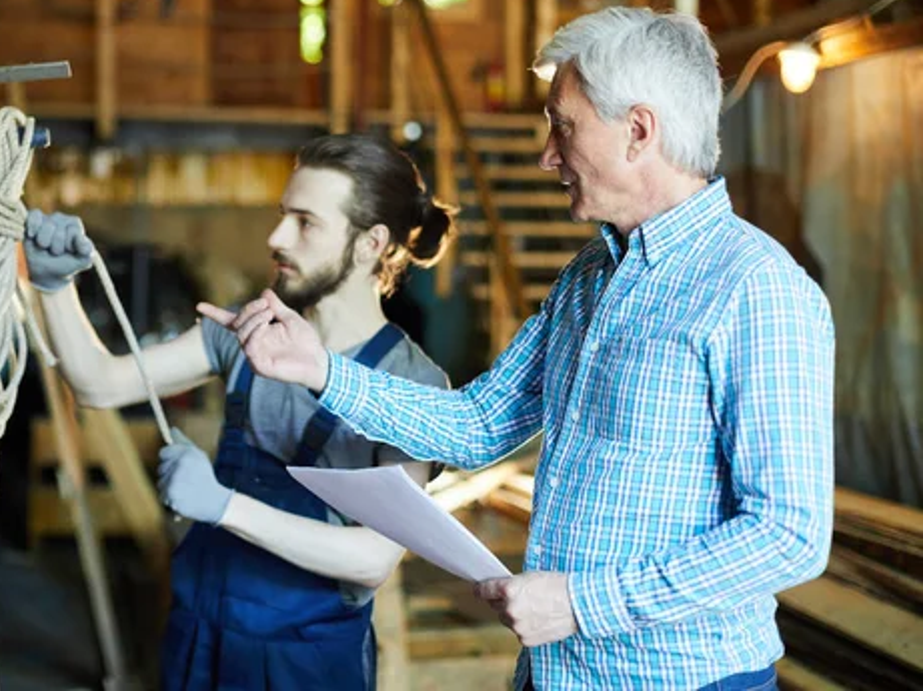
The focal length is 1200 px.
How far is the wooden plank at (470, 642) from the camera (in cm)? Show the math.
Edges: (407, 645), (516, 639)
Actual size ≈ 33.9 cm
Size in pixels = √((516 - 407)² + (645 - 639)²) = 109 px
Depth = focal length · actual size / size in pixels = 1200 · 33.9 / 109 = 373.2 cm
